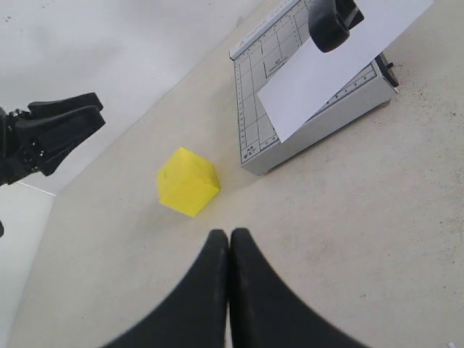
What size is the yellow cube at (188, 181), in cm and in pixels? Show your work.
True span ≈ 8.4 cm
Opposite edges: (168, 206), (206, 160)
Span in the image = √((206 - 168)² + (206 - 160)²) = 60 px
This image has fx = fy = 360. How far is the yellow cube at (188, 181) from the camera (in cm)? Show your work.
Depth = focal length × true span / span in the image = 360 × 8.4 / 60 = 50.4 cm
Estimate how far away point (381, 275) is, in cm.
28.3
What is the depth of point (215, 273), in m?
0.087
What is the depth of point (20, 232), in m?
0.974
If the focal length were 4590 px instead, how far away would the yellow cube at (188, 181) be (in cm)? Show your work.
Depth = focal length × true span / span in the image = 4590 × 8.4 / 60 = 642.6 cm
